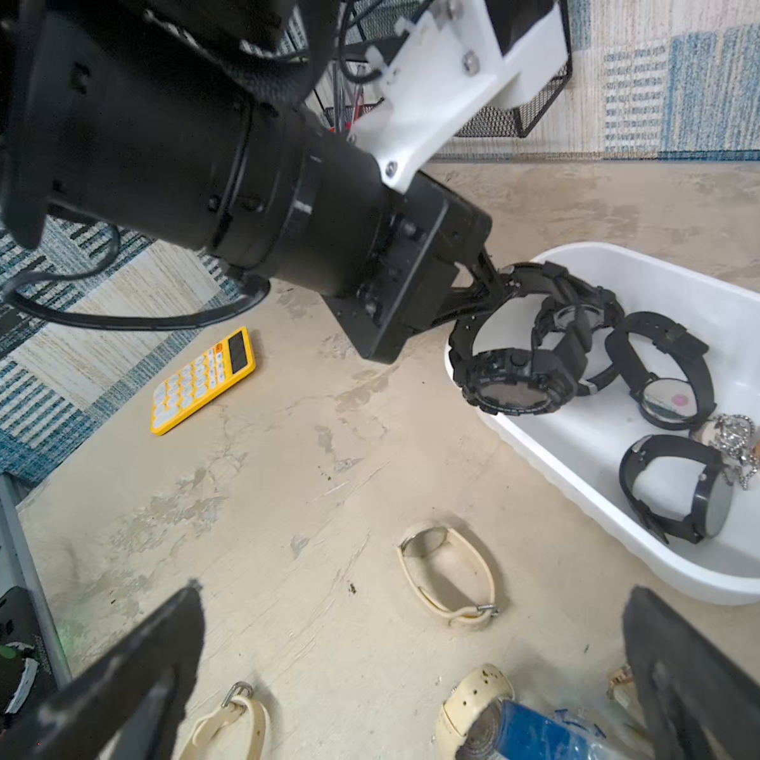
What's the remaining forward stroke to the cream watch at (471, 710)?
5.2 cm
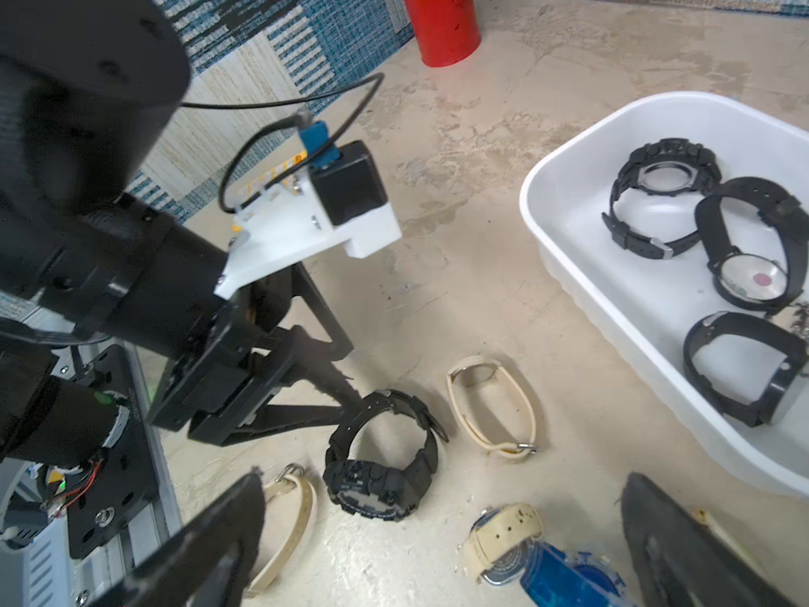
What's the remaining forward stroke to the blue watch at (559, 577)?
2.4 cm
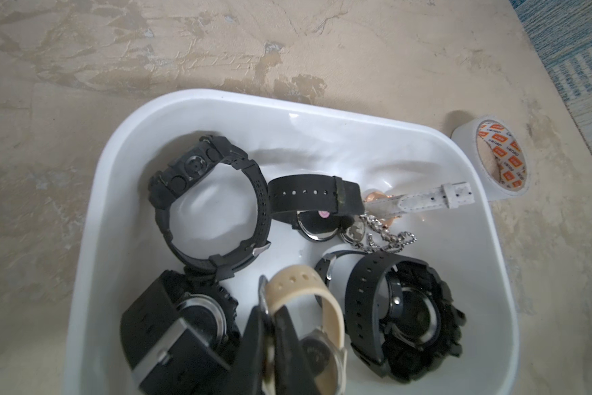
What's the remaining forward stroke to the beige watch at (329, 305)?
1.0 cm
